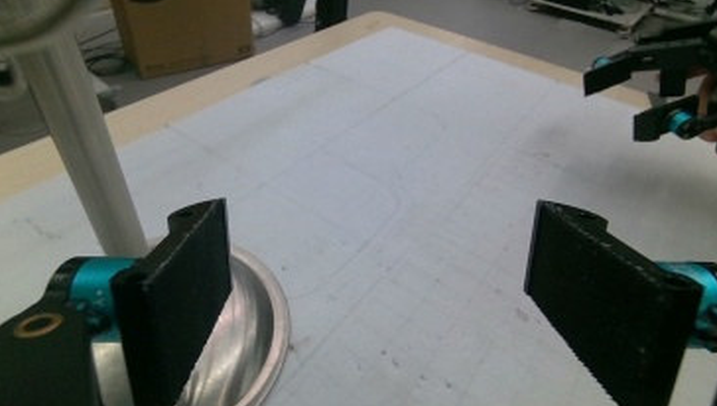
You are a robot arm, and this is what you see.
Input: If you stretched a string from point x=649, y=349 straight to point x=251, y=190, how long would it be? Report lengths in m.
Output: About 0.301 m.
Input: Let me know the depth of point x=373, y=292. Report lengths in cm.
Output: About 27.8 cm.
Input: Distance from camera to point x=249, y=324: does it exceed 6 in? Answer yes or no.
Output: Yes.
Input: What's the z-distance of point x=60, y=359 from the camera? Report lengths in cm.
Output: About 5.3 cm.
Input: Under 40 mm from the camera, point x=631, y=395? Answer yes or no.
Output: No.
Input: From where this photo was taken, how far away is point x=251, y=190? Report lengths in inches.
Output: About 13.3 in.
